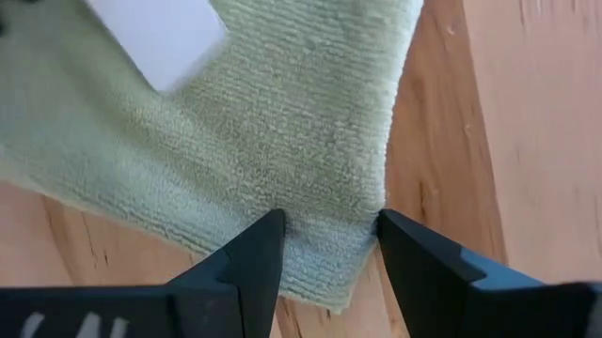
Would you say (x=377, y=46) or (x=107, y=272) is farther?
(x=107, y=272)

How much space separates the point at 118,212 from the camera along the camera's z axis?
119 millimetres

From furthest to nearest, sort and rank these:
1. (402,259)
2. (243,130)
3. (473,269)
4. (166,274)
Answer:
(166,274), (243,130), (402,259), (473,269)

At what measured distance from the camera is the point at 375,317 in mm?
112

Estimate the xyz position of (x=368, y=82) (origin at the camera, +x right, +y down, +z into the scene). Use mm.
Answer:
(21, -28, 98)

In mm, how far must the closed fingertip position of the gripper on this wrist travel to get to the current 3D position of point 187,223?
55

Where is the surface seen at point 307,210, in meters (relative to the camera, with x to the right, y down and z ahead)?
(0.001, 0.014, 0.108)

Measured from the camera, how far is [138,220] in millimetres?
118

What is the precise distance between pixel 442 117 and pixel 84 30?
0.131 metres

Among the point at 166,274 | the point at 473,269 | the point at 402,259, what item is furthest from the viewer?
the point at 166,274

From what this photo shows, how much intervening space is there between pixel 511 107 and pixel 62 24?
0.158 m

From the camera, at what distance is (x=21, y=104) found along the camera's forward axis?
0.117 metres

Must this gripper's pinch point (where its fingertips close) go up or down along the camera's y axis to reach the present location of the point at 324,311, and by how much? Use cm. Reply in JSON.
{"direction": "down", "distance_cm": 3.5}

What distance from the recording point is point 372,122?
0.100 m

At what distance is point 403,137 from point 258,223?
2.14 inches

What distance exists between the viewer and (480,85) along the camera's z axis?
0.307 ft

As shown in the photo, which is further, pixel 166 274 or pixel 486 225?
pixel 166 274

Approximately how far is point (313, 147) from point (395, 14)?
0.049 meters

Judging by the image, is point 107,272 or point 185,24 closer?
point 185,24

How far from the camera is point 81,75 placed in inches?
4.48

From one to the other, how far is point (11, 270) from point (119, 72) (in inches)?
4.60

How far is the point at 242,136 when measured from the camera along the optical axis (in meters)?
0.108

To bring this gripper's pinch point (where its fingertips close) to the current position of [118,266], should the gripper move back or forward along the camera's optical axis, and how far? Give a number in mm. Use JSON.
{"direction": "forward", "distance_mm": 24}

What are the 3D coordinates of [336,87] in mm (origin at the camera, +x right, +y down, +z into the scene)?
(11, -27, 101)

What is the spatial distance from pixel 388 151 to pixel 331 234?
3.4cm

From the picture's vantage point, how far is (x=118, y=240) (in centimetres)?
13.1

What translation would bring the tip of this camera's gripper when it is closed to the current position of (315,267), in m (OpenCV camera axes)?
(-0.006, 0.016, 0.000)
